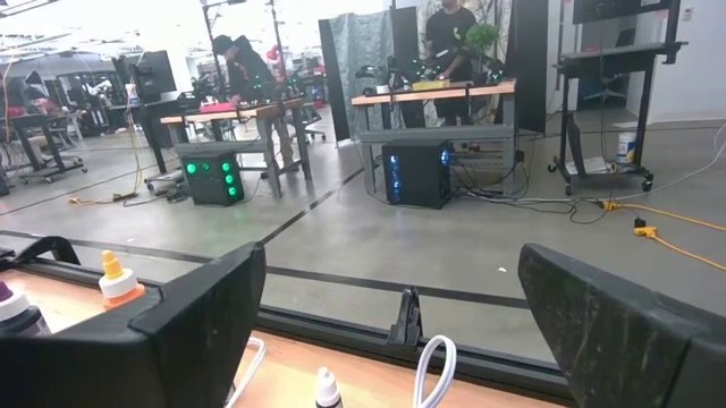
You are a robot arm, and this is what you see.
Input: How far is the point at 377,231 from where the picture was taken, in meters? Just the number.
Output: 2.45
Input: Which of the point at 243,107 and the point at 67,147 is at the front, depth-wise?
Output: point at 243,107
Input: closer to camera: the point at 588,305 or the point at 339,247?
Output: point at 588,305
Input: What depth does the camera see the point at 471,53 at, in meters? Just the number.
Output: 2.54
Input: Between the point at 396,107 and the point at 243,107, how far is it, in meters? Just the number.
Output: 1.19
